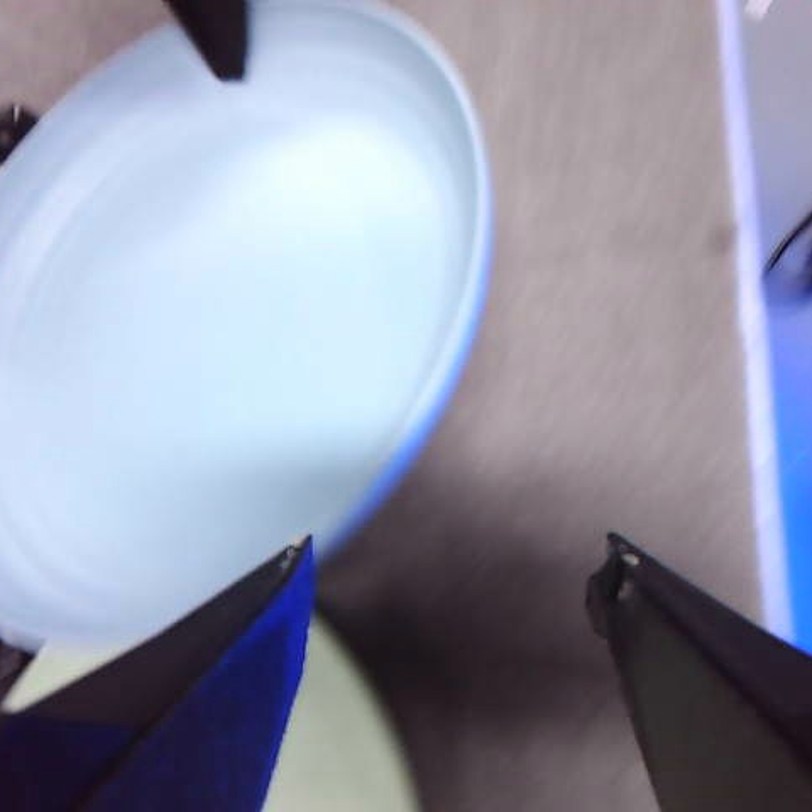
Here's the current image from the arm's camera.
the blue plate located at [190, 305] forward distance from tips along the gripper's pointing direction ... 14.7 centimetres
the blue plate located at [190, 305] lateral side relative to the gripper ... Left
gripper-frame vertical shift to the blue plate located at [190, 305] ... 1.1 centimetres up
